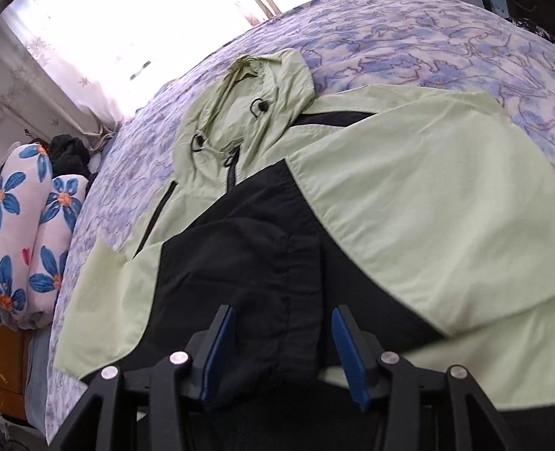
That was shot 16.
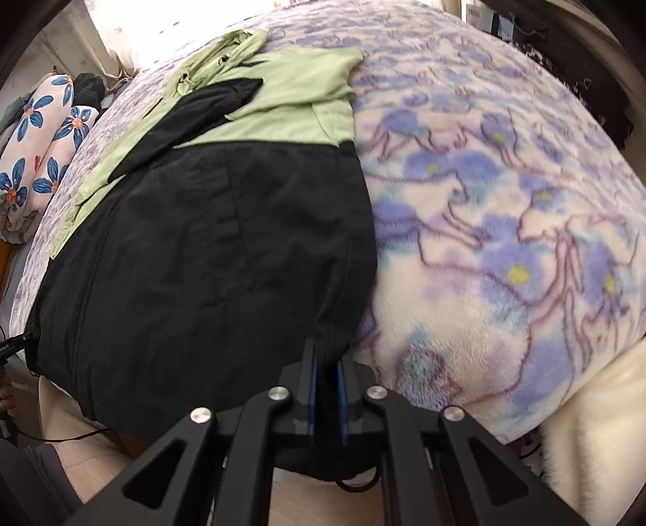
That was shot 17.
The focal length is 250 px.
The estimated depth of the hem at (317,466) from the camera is 3.7 inches.
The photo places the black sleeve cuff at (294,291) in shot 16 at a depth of 6.4 inches.
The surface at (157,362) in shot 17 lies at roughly 5.0 inches from the camera.
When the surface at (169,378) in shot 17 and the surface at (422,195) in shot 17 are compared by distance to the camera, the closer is the surface at (169,378) in shot 17.
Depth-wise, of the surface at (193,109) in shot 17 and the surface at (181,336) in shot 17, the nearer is the surface at (181,336) in shot 17.
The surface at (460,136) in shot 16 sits 6.3 inches from the camera.
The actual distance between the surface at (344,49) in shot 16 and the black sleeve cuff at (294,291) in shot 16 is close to 16.5 inches.
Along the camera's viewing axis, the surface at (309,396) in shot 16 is 4.8 inches out.
